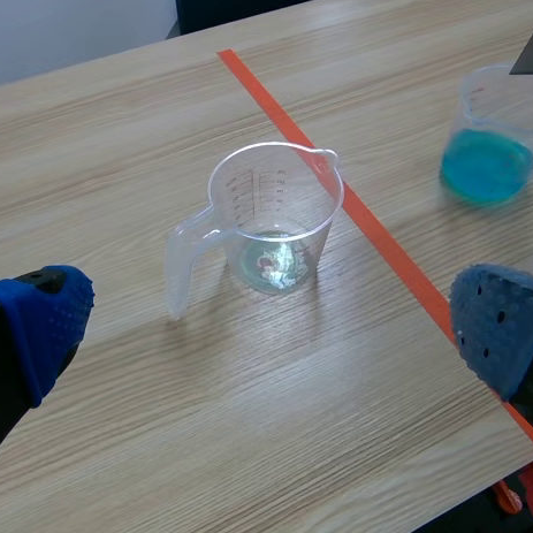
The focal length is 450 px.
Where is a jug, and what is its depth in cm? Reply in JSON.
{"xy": [274, 192], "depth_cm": 36.8}
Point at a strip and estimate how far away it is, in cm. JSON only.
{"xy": [374, 230], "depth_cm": 39.7}
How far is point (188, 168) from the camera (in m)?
0.455
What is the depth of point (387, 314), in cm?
35.0
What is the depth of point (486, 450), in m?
0.290
